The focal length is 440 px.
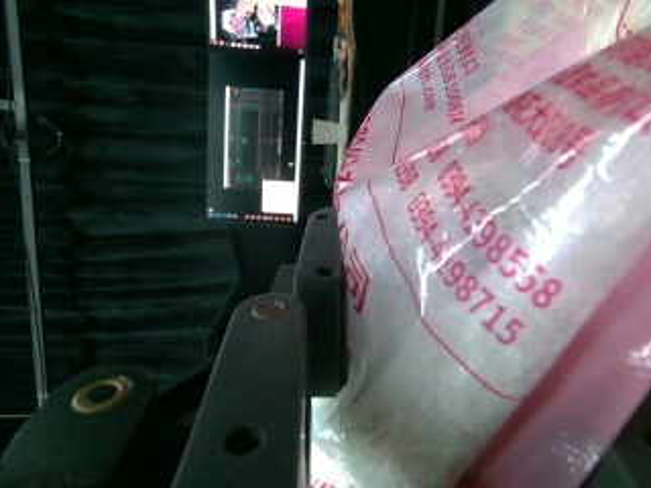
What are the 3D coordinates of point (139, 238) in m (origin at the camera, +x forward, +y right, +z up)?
(2.375, -0.957, 0.027)

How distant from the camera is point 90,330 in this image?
2.506 m

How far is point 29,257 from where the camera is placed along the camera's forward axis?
96.36 inches

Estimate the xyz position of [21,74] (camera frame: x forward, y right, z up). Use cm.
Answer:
(224.5, -145.4, 81.8)

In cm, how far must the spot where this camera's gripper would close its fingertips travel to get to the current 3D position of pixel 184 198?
231.9

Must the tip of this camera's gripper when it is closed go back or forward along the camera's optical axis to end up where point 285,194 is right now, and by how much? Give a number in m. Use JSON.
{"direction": "forward", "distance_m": 1.862}

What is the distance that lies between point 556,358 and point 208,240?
2359 millimetres

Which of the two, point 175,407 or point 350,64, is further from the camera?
point 350,64

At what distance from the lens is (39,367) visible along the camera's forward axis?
2.574 meters

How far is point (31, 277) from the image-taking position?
2466mm

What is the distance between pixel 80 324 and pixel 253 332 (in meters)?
2.799

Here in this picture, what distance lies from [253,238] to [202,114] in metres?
0.655

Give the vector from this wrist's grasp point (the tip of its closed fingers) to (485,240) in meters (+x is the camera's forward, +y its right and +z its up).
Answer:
(-0.053, 0.002, 0.002)

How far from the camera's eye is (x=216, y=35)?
1944mm

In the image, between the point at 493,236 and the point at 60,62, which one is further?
the point at 60,62

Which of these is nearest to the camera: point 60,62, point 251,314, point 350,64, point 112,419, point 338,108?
point 112,419

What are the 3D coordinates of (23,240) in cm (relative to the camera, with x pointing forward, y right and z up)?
(243.8, -156.9, 1.6)

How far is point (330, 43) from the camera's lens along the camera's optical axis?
1.859m

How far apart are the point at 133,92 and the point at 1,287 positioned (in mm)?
1291

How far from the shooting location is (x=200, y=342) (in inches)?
96.42

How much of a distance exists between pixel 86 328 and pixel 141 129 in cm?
112.4

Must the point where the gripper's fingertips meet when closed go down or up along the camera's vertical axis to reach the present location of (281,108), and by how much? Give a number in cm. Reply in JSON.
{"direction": "up", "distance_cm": 58.1}

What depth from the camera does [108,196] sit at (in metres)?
2.341

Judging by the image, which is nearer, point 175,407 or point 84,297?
point 175,407

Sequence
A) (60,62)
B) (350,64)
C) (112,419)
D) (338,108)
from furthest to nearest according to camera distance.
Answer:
(60,62), (338,108), (350,64), (112,419)

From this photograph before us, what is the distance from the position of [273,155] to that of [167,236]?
0.796m

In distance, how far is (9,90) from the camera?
2.276 metres
